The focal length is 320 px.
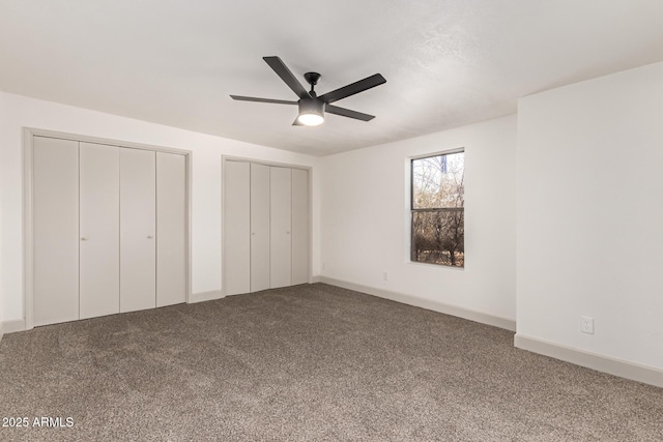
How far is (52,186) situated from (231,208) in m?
2.13

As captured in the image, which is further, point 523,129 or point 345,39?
point 523,129

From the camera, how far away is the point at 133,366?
2.58 meters

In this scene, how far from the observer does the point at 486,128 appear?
150 inches

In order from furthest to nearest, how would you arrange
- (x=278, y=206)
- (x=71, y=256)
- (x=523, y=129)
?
(x=278, y=206) → (x=71, y=256) → (x=523, y=129)

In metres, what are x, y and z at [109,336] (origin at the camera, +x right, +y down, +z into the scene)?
(-2.25, 1.17, 3.23)

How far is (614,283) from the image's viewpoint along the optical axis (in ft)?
8.40

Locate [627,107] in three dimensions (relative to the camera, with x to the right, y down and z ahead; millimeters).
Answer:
(2333, -899, 2521)

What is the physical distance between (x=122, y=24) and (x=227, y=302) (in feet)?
11.6

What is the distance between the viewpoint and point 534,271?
300cm

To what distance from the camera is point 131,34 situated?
2131 mm

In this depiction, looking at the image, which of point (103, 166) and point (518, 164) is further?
point (103, 166)

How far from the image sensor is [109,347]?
2.96 meters

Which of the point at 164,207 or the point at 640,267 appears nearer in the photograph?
the point at 640,267

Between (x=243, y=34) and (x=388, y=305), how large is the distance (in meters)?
3.69

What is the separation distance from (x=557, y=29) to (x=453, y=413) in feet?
8.18

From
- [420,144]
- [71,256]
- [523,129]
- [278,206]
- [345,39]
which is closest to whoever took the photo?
[345,39]

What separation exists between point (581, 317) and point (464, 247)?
145 centimetres

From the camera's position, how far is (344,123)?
3.95 metres

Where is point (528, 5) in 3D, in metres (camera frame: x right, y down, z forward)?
(1.11, -1.21, 1.79)

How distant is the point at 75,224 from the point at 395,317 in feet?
13.0

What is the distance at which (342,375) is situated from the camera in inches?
97.7

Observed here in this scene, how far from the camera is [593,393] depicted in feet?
7.34
